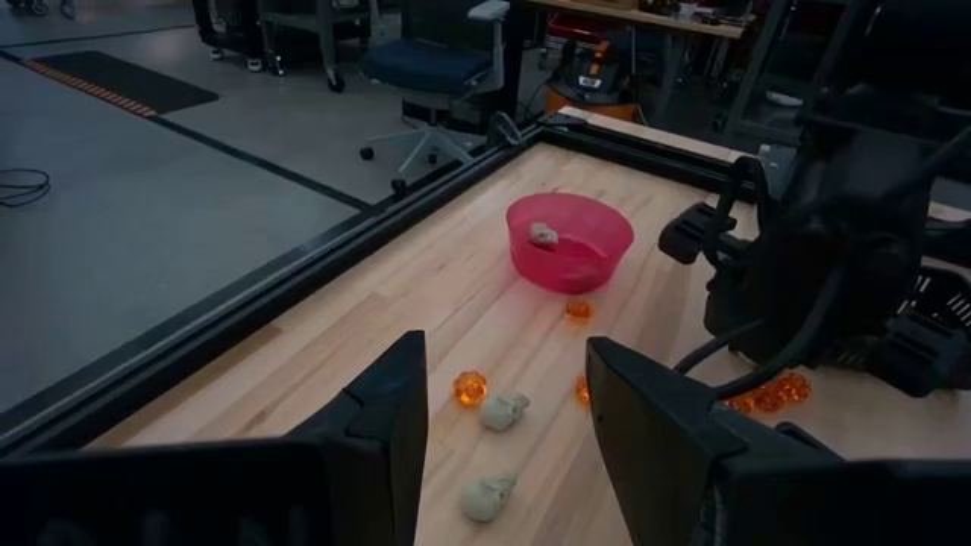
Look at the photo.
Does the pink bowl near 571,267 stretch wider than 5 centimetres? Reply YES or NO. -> YES.
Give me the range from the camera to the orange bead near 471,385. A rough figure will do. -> Roughly 34 centimetres.
